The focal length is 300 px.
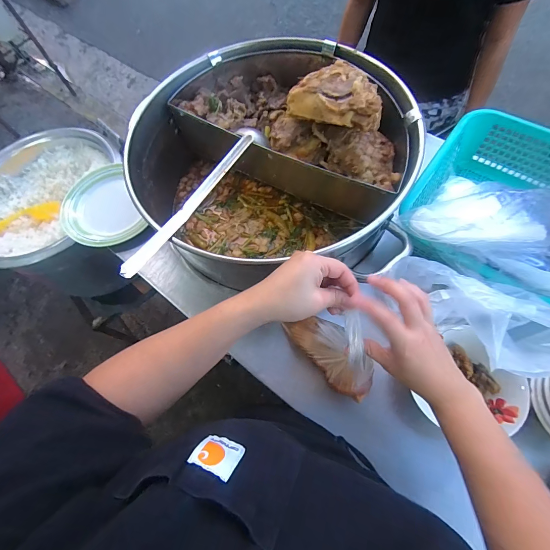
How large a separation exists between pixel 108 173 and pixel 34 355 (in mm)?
1204

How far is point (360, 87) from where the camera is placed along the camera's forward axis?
0.422 m

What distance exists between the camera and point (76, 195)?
0.608m

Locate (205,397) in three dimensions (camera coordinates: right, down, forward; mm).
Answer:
(-106, 189, 466)

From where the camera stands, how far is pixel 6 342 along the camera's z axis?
142.4cm

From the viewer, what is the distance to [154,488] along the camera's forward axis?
0.178m

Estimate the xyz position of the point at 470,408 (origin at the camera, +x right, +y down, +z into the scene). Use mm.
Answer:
(185, 126, 285)

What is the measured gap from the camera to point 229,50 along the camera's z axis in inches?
22.09

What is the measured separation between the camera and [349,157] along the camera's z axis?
1.587ft

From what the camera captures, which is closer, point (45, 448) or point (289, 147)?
point (45, 448)

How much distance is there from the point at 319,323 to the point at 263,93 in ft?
1.557

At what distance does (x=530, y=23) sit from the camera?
5.850 ft

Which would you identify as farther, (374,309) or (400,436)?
(400,436)

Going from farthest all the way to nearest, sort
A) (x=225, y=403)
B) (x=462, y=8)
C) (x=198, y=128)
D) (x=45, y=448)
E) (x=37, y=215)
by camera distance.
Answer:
(x=37, y=215), (x=462, y=8), (x=198, y=128), (x=225, y=403), (x=45, y=448)

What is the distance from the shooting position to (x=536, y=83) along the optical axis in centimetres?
201.8

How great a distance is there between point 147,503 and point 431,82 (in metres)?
1.129

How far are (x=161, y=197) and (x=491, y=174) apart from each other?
0.632 meters

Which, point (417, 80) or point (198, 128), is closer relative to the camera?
point (198, 128)

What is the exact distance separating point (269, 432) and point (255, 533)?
0.092 meters

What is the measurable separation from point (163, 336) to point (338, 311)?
0.185m

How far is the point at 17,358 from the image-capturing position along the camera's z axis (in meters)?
1.359

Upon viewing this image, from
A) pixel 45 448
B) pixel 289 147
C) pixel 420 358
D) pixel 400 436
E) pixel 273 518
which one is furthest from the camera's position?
pixel 289 147

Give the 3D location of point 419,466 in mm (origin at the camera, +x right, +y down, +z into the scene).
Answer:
(191, 253, 399)
